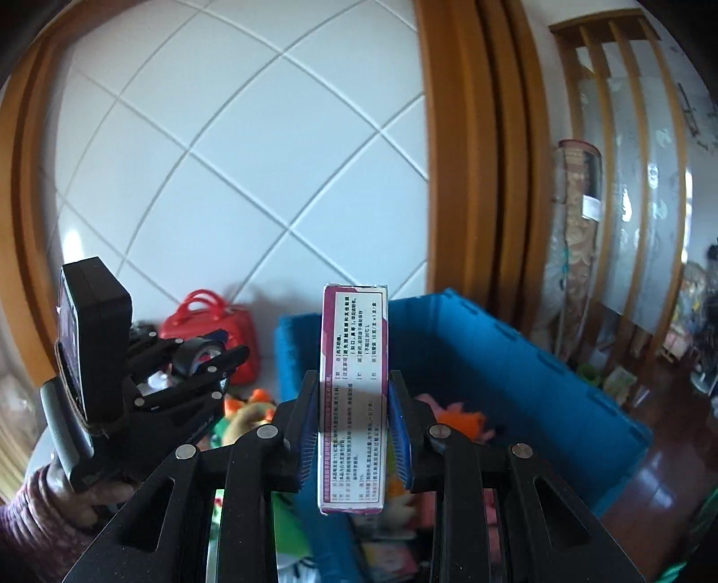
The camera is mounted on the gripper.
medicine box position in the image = (353, 381)
